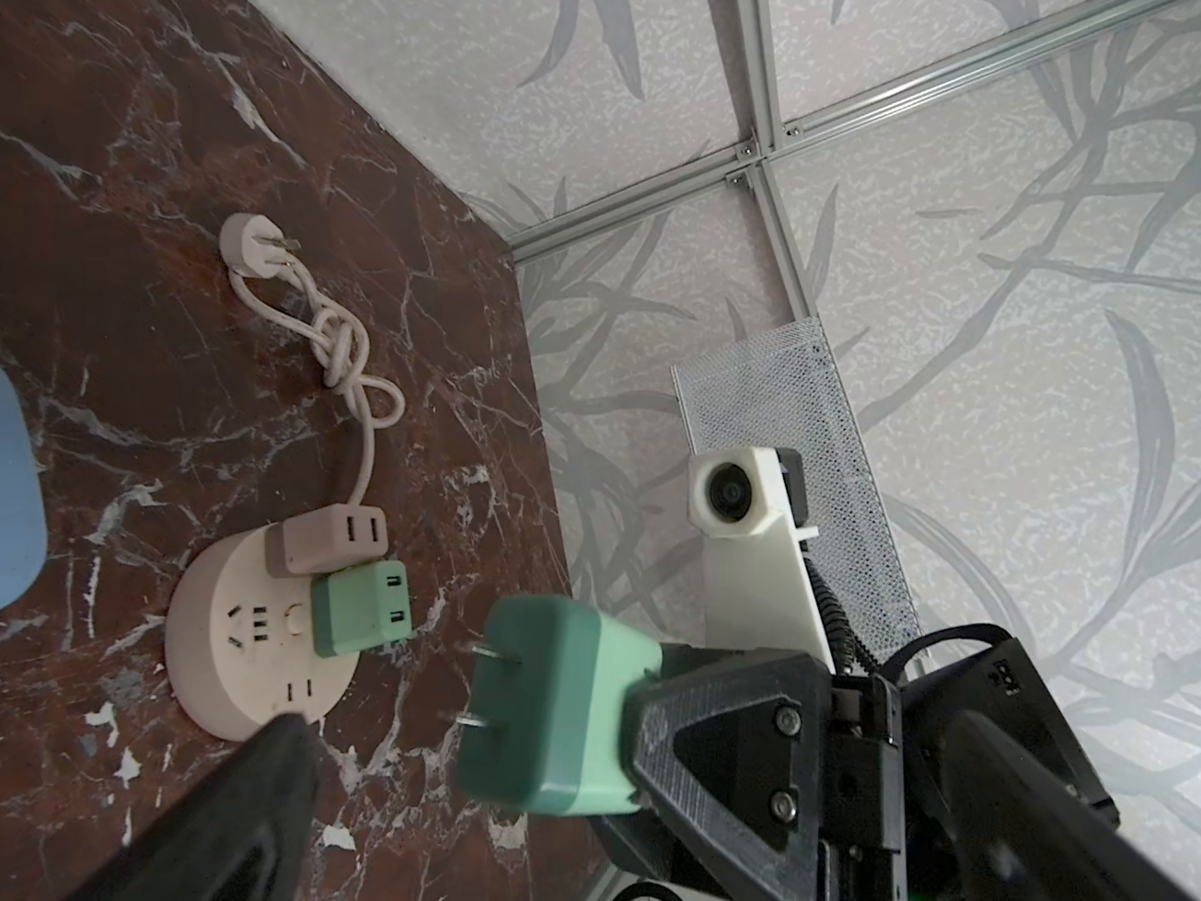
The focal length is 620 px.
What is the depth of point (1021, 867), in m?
0.080
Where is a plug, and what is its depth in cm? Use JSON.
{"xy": [560, 710], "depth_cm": 13.3}
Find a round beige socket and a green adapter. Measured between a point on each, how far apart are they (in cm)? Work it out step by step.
Round beige socket: at (257, 641), depth ~ 30.8 cm
Green adapter: at (363, 609), depth ~ 33.5 cm
Gap in the image plane ~ 4.1 cm
Depth gap = 33.5 - 30.8 = 2.7 cm
Total distance = sqrt(gap in the image plane**2 + depth gap**2) = sqrt(4.1**2 + 2.7**2) = 4.9 cm
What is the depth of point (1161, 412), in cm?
66.9
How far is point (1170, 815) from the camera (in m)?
0.604
